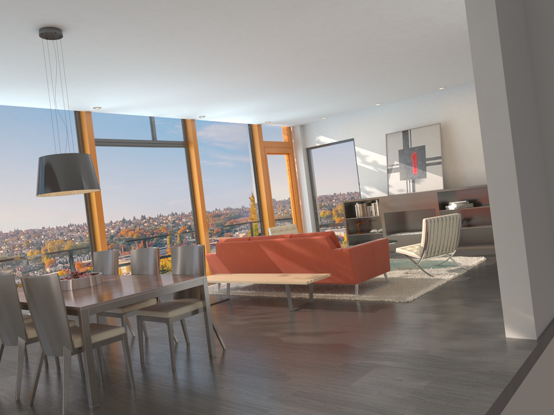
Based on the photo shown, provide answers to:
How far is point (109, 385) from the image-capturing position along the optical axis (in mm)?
3777

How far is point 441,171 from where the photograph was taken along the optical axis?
31.1 ft

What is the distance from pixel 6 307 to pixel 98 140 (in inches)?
189

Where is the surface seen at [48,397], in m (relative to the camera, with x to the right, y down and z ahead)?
(-1.74, 1.49, 3.66)

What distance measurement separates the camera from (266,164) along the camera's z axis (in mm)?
11132

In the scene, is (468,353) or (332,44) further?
(332,44)

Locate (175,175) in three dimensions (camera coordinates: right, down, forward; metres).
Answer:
(-1.98, -0.53, 9.33)

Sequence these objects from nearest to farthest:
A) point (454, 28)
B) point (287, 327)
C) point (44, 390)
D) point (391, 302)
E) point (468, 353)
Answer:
point (468, 353) → point (44, 390) → point (287, 327) → point (391, 302) → point (454, 28)

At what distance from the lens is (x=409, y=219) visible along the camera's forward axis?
9.61 m

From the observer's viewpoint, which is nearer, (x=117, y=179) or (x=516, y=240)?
(x=516, y=240)

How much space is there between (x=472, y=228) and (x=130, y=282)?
7167 millimetres

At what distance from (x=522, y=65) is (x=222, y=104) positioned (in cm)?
537

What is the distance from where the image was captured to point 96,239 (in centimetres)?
790

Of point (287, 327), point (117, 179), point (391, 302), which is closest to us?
point (287, 327)

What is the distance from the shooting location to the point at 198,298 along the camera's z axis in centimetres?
448

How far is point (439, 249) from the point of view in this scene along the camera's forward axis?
22.1ft

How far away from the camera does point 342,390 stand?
3.13 metres

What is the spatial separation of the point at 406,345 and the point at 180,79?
465 cm

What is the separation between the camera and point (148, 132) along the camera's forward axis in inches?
353

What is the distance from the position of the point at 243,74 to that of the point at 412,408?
518 cm

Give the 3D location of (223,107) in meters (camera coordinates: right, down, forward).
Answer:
(-0.98, -1.76, 8.76)

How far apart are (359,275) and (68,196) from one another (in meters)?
4.81

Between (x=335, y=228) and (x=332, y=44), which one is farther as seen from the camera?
(x=335, y=228)
